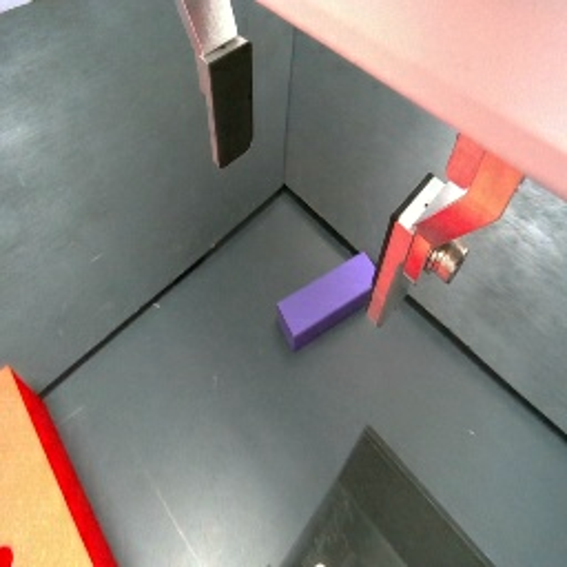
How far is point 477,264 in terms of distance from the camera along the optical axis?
30.7 cm

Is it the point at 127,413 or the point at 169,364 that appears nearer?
the point at 127,413

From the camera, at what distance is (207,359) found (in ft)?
1.024

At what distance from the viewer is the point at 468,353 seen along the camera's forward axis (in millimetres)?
318

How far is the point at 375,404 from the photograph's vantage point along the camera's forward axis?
0.295 meters

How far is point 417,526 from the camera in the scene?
23.0 centimetres

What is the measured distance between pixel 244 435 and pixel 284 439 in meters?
0.032

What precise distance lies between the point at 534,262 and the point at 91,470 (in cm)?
38.0

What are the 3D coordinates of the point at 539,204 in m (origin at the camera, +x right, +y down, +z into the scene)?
(0.219, -0.051, 0.287)

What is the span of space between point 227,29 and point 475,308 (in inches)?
11.04

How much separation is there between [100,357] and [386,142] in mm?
315

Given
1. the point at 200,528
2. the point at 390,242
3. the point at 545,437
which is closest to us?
the point at 390,242

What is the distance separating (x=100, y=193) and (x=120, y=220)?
2.3 cm

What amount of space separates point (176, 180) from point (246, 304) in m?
0.115

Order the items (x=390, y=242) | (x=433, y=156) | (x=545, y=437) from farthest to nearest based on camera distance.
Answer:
(x=433, y=156), (x=545, y=437), (x=390, y=242)

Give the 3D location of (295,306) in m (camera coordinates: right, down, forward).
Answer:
(0.017, 0.014, 0.315)

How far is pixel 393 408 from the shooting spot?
11.54 inches

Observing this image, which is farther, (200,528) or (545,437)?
(545,437)

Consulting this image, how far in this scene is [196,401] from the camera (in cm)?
29.4

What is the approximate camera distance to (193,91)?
1.131 feet

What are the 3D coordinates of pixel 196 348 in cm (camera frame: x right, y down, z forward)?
(-7.4, 4.3, 31.7)

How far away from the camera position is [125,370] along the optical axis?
0.306m
